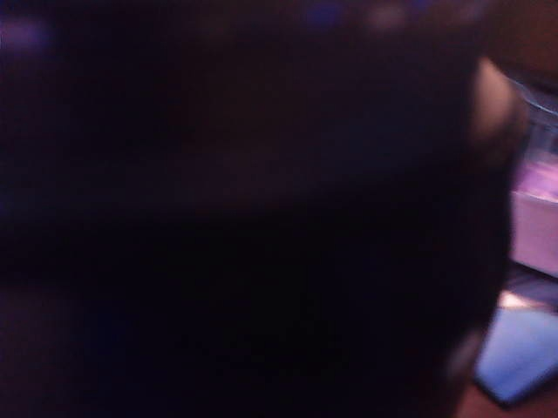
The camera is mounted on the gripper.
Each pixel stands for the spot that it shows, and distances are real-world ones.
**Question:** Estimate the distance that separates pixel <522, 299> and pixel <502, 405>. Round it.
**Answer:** About 4in.

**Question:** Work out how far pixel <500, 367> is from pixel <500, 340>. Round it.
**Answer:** About 1in.

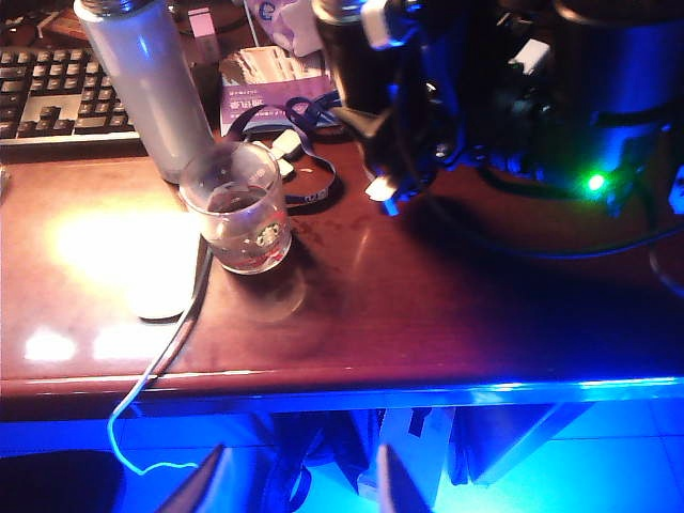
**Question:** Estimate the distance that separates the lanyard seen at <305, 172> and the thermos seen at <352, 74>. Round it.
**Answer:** About 8in.

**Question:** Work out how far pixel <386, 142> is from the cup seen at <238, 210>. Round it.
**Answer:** About 6in.

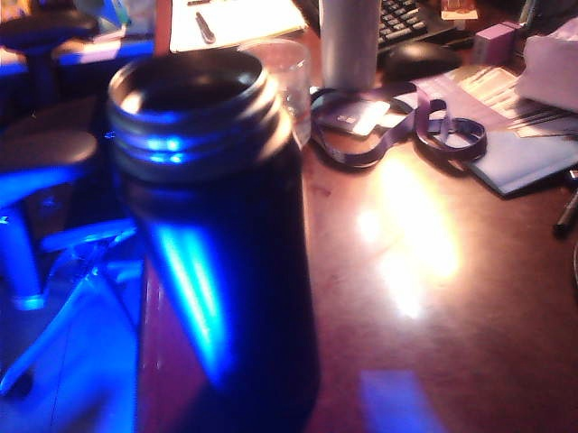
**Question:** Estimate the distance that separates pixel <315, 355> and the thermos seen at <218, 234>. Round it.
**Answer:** About 5in.

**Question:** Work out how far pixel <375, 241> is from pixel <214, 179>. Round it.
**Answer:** About 9in.

